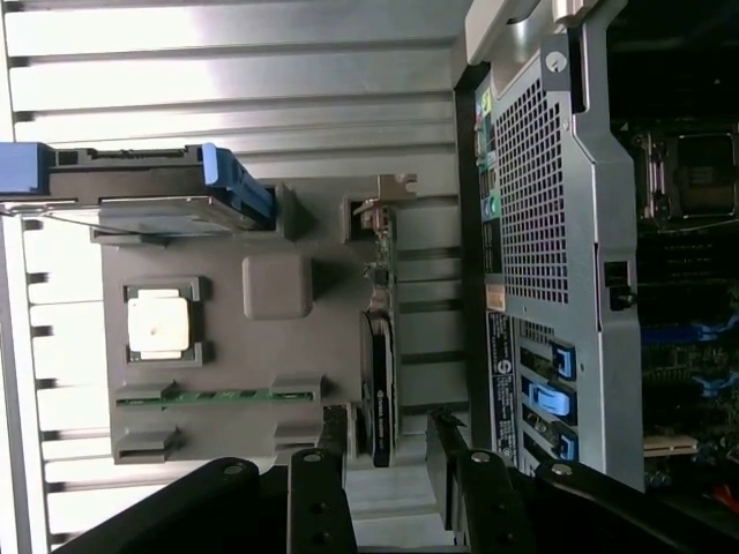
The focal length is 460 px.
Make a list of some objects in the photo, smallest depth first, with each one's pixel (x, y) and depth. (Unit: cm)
- green RAM stick: [176, 398]; 31.8 cm
- gray component tray: [325, 344]; 34.2 cm

